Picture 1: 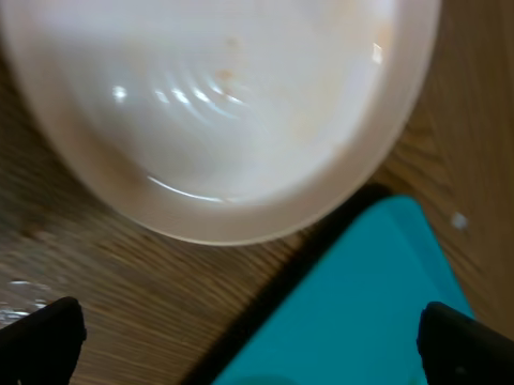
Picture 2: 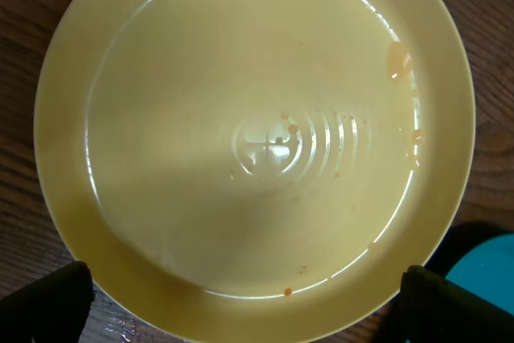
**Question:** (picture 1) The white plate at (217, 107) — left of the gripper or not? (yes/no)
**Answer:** Yes

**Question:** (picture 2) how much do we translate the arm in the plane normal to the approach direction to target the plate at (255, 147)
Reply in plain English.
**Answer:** 0.5 cm right and 1.1 cm up should do it.

